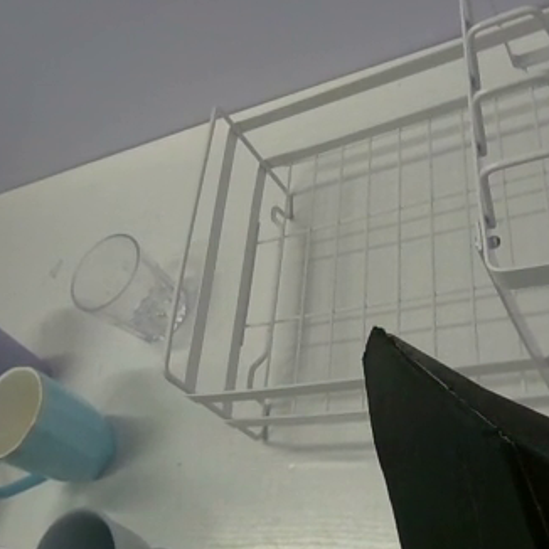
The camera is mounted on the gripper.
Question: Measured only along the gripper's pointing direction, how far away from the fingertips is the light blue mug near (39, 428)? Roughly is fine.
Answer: approx. 16 cm

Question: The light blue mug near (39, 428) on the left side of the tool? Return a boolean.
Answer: true

